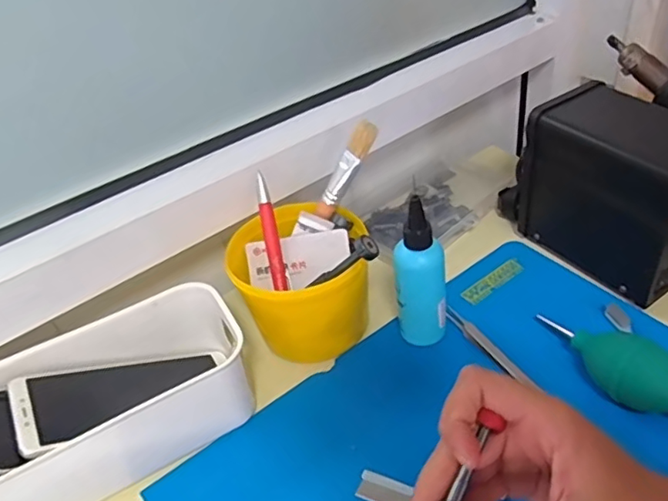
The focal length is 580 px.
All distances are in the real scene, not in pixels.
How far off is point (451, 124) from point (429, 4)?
181mm

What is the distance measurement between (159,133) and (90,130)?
0.079 m

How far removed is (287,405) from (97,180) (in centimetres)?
47.0

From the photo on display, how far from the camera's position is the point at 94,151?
788 millimetres

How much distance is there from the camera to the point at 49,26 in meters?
0.750

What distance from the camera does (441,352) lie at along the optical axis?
1.534ft

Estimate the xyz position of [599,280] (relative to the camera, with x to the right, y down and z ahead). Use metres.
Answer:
(0.243, 0.028, 0.497)

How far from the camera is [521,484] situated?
0.952 ft

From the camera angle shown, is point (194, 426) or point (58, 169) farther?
point (58, 169)

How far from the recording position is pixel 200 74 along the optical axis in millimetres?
811

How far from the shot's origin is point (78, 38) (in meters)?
0.762

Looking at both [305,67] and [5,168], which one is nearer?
[5,168]

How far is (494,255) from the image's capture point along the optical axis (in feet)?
1.844

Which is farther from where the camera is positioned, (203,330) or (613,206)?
(203,330)

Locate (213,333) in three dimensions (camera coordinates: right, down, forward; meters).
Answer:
(-0.096, 0.068, 0.491)

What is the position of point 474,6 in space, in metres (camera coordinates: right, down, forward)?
(0.178, -0.305, 0.716)

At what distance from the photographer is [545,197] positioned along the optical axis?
1.658ft

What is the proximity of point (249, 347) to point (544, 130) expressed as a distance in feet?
1.022

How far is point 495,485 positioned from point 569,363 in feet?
0.592

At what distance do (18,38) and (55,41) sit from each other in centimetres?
3.6

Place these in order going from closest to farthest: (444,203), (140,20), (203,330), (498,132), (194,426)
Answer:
(194,426) < (203,330) < (444,203) < (498,132) < (140,20)

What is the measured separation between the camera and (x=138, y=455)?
1.410 ft

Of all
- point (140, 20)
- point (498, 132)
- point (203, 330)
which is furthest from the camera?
point (140, 20)
